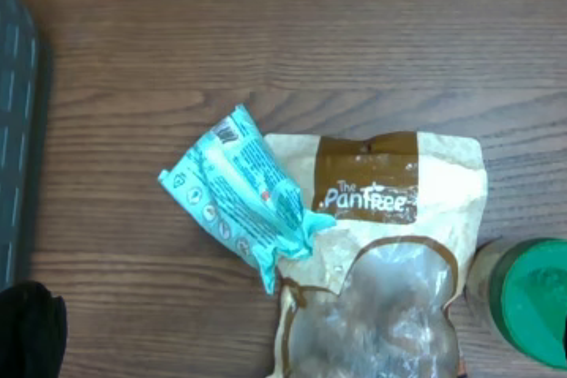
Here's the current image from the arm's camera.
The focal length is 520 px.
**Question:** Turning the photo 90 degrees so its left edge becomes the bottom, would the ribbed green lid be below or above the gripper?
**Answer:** Above.

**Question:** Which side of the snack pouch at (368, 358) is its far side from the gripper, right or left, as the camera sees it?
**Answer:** Right.

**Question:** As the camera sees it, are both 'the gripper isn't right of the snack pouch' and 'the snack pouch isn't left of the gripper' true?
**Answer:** Yes.

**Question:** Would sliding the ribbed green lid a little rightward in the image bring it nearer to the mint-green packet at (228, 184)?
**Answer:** No.

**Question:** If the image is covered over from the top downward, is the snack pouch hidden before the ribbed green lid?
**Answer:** No.

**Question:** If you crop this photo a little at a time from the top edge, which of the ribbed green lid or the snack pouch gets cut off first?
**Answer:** The ribbed green lid.

